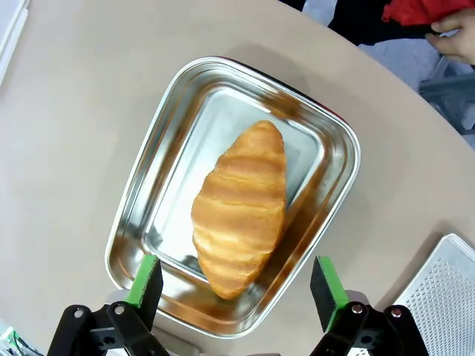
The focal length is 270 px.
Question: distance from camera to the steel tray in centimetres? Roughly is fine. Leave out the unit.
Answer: 19

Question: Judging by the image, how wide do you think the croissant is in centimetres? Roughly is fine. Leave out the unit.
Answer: 7

